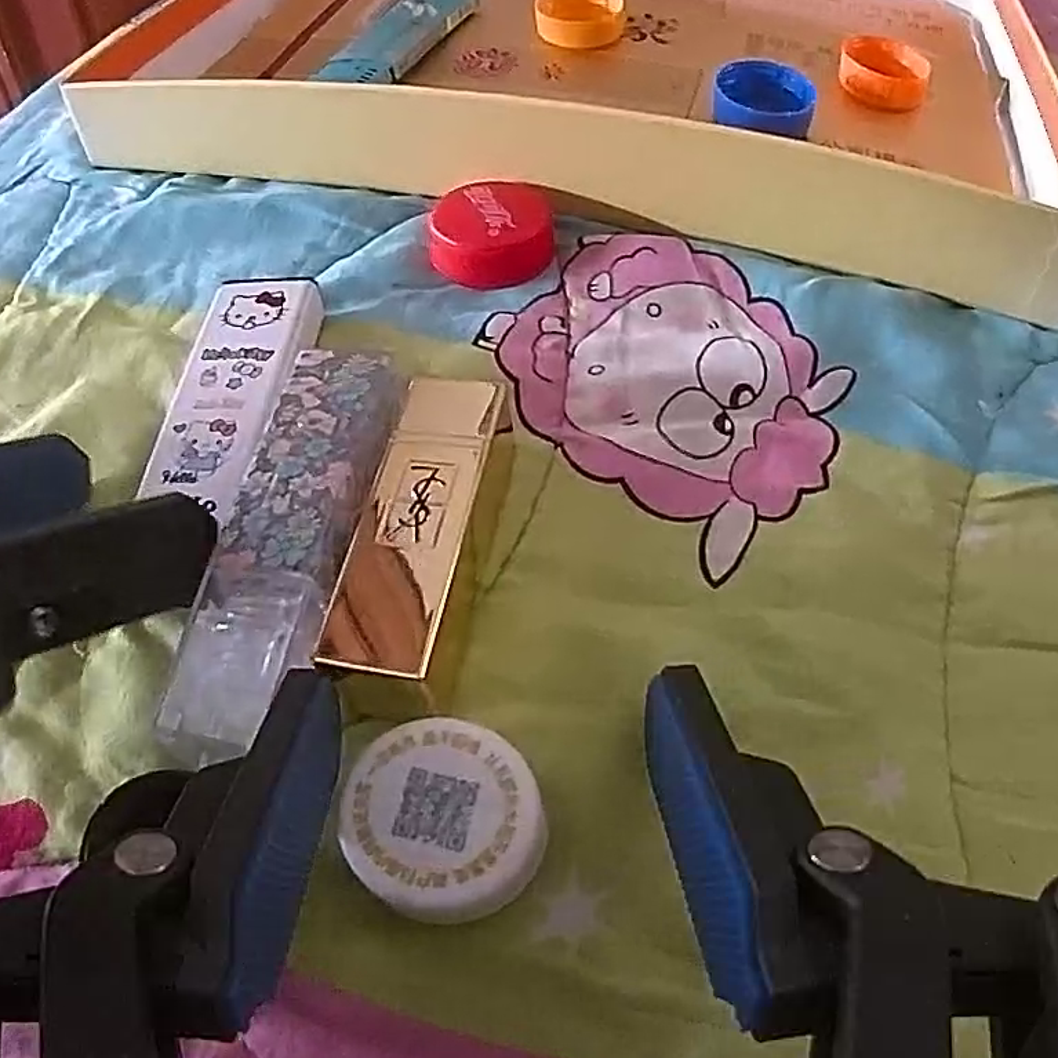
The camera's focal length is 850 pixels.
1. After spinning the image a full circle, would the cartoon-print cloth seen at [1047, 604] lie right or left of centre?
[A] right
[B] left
[A] right
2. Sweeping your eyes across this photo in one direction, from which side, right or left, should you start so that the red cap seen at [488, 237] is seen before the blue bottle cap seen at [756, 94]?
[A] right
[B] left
[B] left
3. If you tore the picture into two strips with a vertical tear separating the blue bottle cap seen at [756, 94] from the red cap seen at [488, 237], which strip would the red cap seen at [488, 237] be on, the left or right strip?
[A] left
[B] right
[A] left
